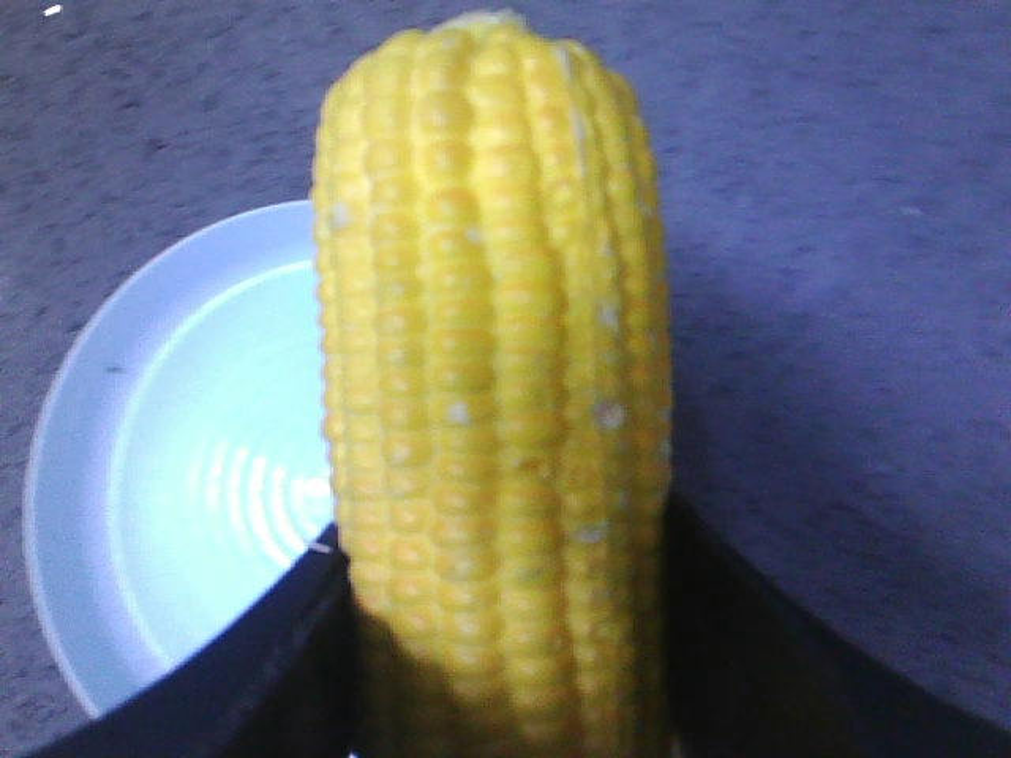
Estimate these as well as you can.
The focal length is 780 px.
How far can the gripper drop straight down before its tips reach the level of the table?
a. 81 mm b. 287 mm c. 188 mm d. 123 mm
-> d. 123 mm
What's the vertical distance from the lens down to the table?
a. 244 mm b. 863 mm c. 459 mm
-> a. 244 mm
